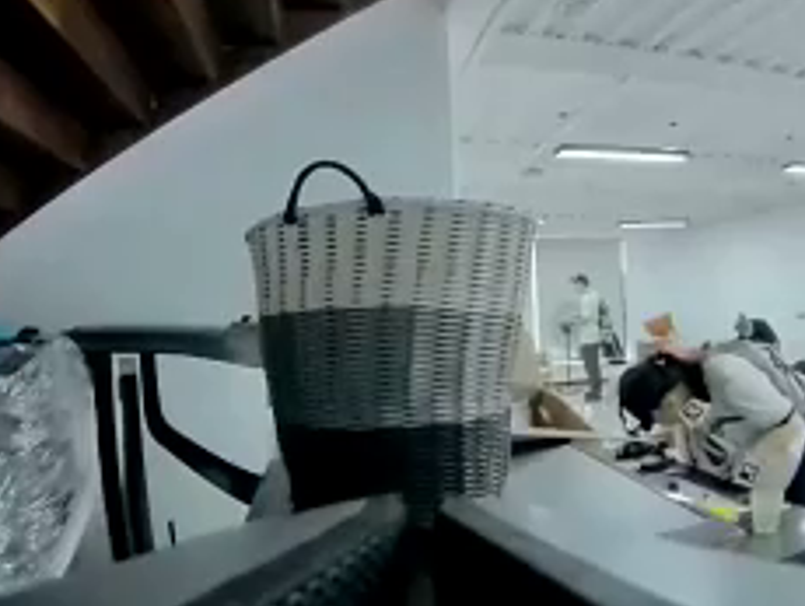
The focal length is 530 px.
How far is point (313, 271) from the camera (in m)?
0.669
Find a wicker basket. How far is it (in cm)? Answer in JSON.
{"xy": [390, 345], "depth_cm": 64.3}
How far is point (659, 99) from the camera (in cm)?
354.6
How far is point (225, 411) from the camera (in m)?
1.326
